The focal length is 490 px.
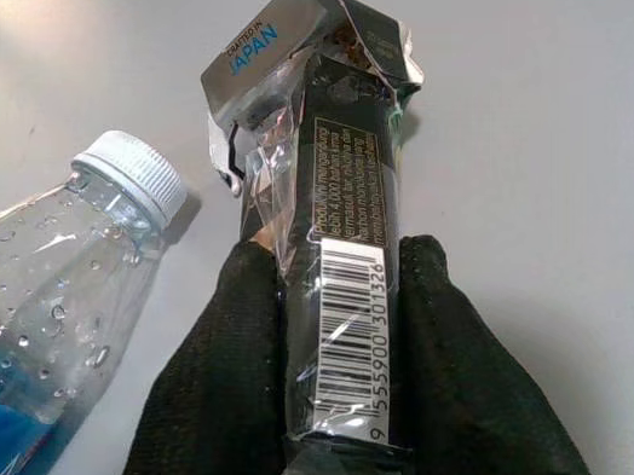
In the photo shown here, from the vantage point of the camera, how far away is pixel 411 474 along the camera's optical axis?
66 mm

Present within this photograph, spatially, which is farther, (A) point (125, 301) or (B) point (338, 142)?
(A) point (125, 301)

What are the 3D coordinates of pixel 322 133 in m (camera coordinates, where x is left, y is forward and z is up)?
(-0.001, 0.096, 0.021)

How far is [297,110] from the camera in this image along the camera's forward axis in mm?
102

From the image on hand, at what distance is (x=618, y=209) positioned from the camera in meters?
0.11

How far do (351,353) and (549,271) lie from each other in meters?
0.06

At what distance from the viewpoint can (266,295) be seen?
0.08m

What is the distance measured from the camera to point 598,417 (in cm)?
9.1

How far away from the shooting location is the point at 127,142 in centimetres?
13.7

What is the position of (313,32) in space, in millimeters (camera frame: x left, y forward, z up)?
(1, 112, 48)

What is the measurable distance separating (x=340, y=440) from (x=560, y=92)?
115 mm

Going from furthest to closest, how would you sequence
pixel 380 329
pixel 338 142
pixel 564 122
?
1. pixel 564 122
2. pixel 338 142
3. pixel 380 329

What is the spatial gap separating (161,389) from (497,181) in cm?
9.7

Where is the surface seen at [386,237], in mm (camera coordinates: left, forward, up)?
(-12, 83, 0)

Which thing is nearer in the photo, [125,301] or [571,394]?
[571,394]

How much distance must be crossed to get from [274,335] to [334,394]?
12mm

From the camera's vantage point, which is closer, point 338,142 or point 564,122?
point 338,142

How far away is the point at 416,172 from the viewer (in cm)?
13.6

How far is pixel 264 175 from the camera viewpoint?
0.11 m

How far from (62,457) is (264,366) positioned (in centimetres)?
10.3

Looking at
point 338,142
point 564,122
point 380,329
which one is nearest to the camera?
point 380,329

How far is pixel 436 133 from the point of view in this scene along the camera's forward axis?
0.460 feet
